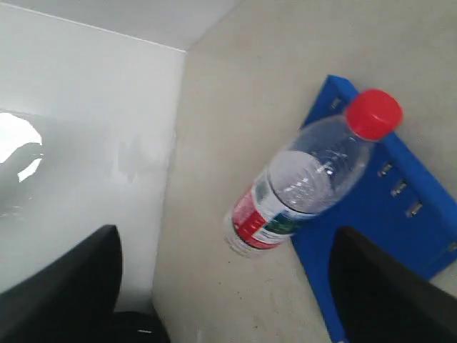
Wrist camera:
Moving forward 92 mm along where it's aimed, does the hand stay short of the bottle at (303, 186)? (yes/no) yes
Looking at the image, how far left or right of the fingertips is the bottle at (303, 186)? right: 6.2 cm
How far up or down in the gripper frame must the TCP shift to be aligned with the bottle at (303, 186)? down: 4.6 cm
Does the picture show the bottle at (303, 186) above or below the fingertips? above
